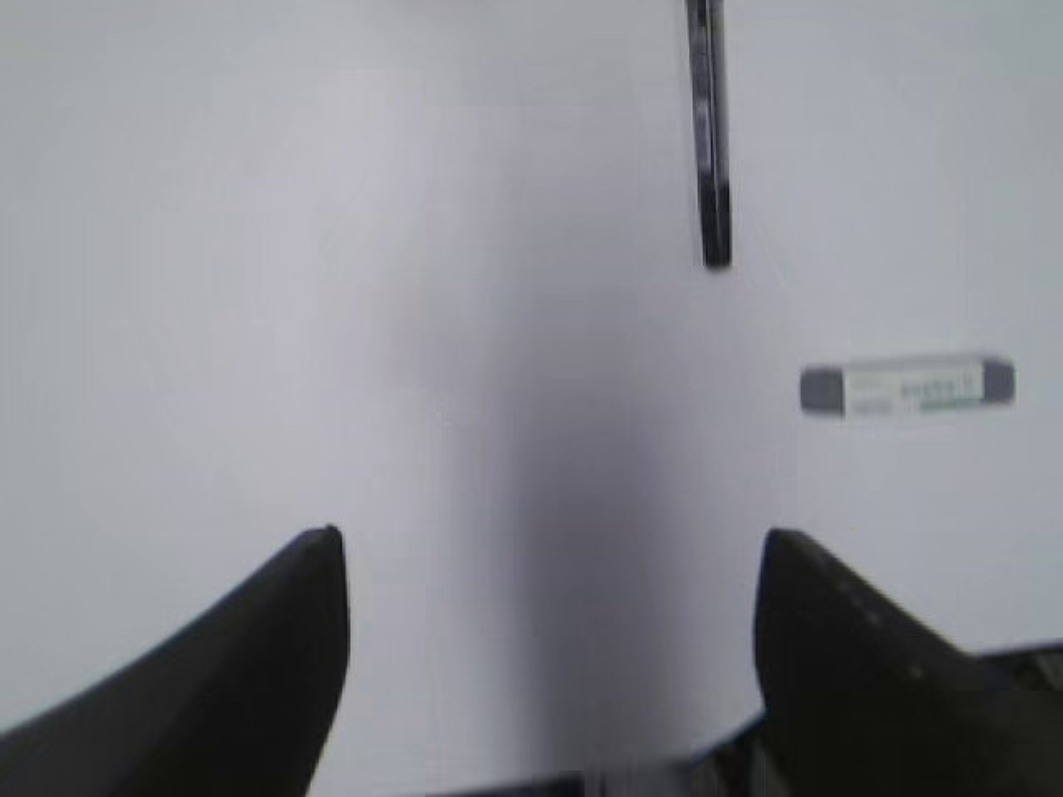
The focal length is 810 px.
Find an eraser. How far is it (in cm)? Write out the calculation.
Location: (904, 384)
Opposite edges: (799, 395), (1016, 378)
Size in the image = sqrt((1016 - 799)^2 + (395 - 378)^2) = 218 px
Real size: about 6.7 cm
Depth = focal length * real size / size in the image = 810 * 6.7 / 218 = 24.9 cm
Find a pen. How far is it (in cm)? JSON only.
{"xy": [716, 133], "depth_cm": 24.4}
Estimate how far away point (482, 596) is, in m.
0.275
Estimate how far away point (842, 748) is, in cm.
9.1
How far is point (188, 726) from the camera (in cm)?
7.2
